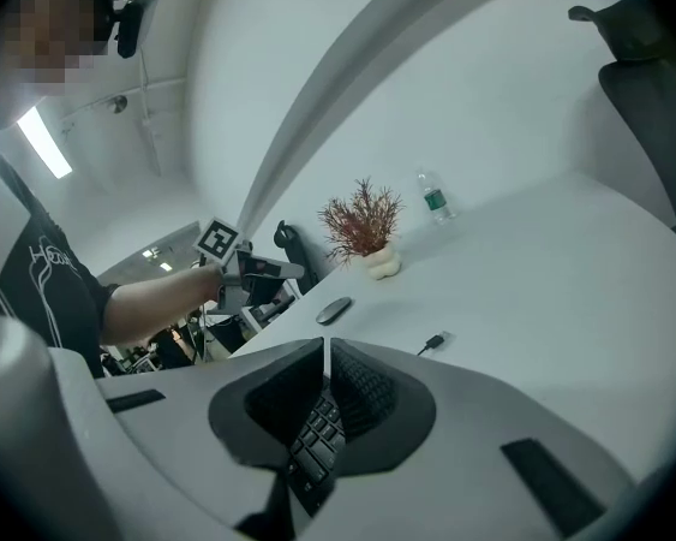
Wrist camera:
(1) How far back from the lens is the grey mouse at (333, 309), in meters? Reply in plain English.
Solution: The grey mouse at (333, 309) sits 0.469m from the camera.
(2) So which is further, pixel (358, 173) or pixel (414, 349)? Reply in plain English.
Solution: Seen from the camera, of pixel (358, 173) and pixel (414, 349) the further one is pixel (358, 173).
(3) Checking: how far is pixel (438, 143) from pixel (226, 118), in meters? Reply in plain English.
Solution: The straight-line distance between pixel (438, 143) and pixel (226, 118) is 1.312m.
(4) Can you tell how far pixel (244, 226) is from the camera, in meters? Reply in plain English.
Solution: Measured from the camera, pixel (244, 226) is 1.857m away.
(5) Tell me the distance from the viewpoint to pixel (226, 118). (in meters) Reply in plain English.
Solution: The camera sees pixel (226, 118) at a depth of 0.859m.
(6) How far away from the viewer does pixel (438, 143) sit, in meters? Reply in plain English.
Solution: The scene depth at pixel (438, 143) is 0.490m.
